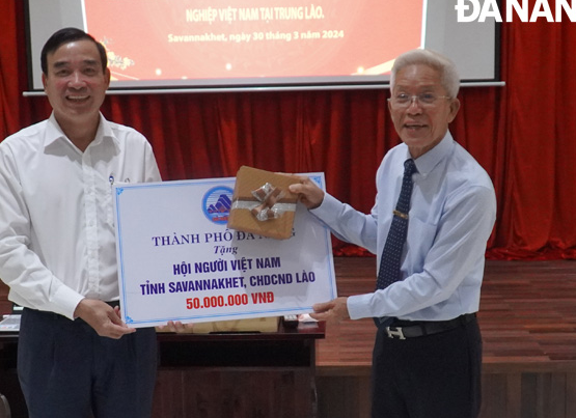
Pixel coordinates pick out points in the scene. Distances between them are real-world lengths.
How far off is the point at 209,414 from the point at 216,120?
267 cm

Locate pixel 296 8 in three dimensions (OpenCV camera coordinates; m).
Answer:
(0.05, -1.26, 4.81)

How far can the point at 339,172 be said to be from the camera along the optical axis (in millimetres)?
5098

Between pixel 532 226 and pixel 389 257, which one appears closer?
pixel 389 257

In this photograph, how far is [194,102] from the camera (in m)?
5.03

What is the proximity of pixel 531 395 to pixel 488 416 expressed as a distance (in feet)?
0.61

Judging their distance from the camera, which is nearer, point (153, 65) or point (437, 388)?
point (437, 388)

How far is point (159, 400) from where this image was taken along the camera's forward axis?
8.97 feet

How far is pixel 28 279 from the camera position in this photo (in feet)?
5.63

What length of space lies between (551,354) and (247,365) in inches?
47.9

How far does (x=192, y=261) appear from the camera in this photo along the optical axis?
6.24 feet

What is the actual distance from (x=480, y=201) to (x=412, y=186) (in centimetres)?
17

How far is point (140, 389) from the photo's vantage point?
1.85 metres

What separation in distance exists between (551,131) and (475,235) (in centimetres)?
346

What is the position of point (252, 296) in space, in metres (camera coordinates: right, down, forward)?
(-0.09, 0.22, 1.93)

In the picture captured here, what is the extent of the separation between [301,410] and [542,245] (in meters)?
2.84

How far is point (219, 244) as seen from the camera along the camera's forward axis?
75.6 inches

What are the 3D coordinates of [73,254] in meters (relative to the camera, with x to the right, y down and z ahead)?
(-0.50, 0.11, 1.78)

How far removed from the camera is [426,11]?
4.82 meters

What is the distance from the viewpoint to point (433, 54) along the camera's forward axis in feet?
5.76

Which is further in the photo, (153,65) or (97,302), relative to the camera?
(153,65)
